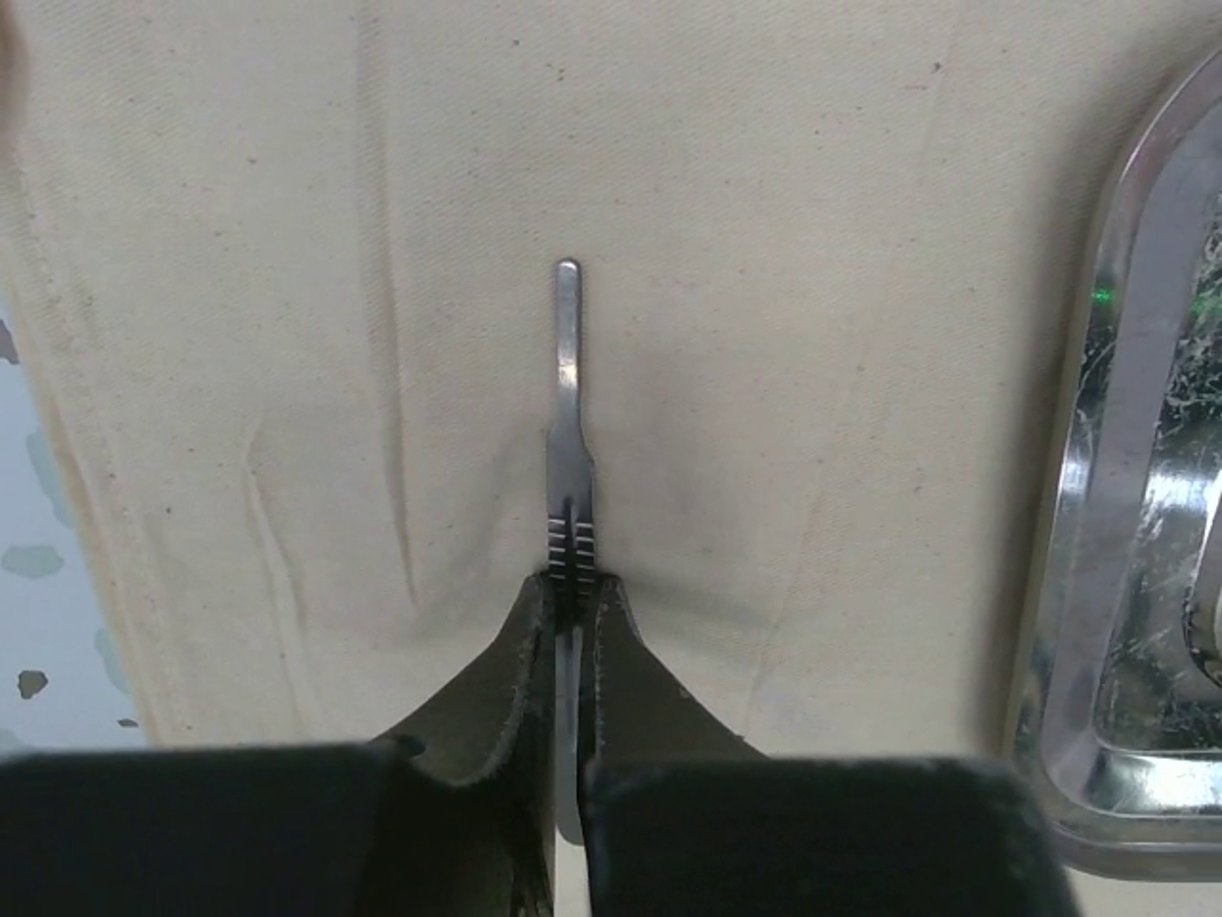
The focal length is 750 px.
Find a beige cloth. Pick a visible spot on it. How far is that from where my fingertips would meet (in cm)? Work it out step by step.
Where the fingertips would meet: at (582, 587), depth ~ 14.8 cm
Beige cloth: at (291, 218), depth ~ 12.3 cm
Forward = object depth - fingertip depth = 12.3 - 14.8 = -2.5 cm
Right of the fingertips ~ -4.7 cm
Down from the fingertips ~ -6.5 cm
Straight-line distance = sqrt(forward**2 + right**2 + down**2) = sqrt((-2.5)**2 + (-4.7)**2 + (-6.5)**2) = 8.4 cm
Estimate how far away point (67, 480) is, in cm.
14.8
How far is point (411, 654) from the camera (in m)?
0.16
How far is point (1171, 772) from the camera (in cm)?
15.3
